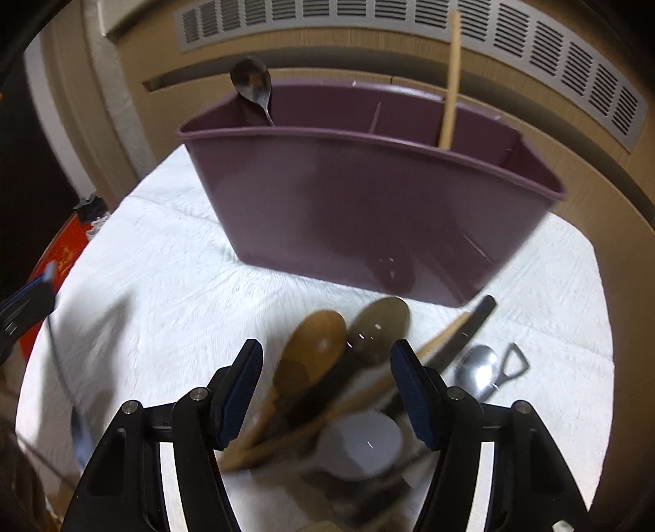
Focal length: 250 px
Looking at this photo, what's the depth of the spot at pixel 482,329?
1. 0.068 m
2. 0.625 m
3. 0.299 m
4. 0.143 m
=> 4
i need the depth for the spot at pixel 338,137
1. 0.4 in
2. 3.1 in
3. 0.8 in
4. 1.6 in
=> 2
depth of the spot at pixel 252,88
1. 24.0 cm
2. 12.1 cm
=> 2
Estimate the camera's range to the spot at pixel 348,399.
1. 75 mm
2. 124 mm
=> 2
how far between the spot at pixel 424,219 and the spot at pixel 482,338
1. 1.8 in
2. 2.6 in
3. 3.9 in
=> 3
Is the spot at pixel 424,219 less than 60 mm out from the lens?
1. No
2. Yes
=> 1
